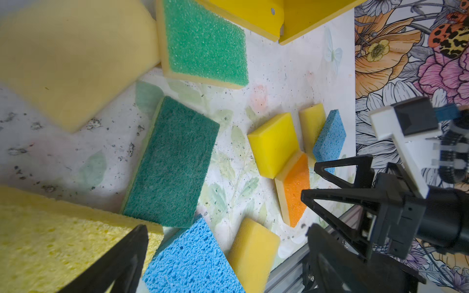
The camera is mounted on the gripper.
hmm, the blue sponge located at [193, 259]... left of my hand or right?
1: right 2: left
2

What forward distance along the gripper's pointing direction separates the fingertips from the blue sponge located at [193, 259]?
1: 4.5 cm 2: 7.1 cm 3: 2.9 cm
1

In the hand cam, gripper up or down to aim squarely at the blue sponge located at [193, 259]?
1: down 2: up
1

